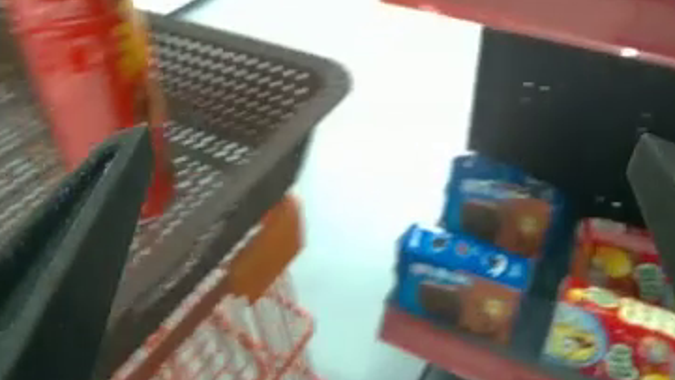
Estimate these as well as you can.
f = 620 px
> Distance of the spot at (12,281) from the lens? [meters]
It's roughly 0.089 m from the lens.
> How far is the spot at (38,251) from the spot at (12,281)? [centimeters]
approx 0.6 cm
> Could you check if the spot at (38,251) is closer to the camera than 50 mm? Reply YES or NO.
NO
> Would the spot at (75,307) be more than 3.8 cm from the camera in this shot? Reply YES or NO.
YES
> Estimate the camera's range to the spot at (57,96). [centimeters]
Depth: 34.9 cm.
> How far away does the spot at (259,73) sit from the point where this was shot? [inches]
Its depth is about 17.5 in.
